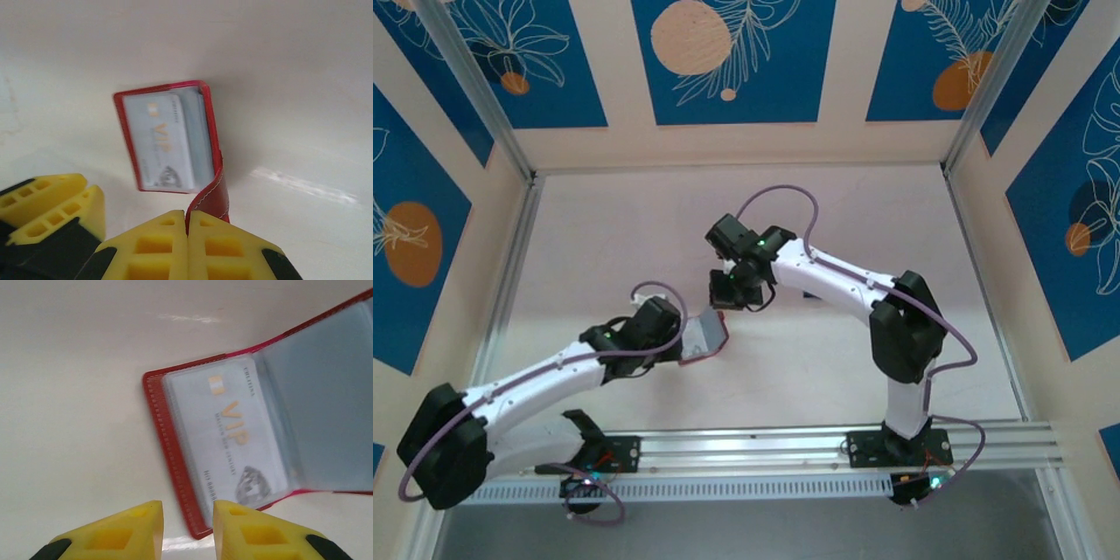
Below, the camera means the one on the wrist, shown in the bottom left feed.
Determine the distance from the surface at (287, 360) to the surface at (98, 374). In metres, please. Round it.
0.12 m
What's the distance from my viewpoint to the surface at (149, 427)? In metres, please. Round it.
0.15 m
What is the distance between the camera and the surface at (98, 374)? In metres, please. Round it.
0.14 m
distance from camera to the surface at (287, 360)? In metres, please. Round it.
0.15 m
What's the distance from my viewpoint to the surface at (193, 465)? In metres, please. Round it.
0.15 m
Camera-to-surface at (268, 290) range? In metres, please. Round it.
0.17 m
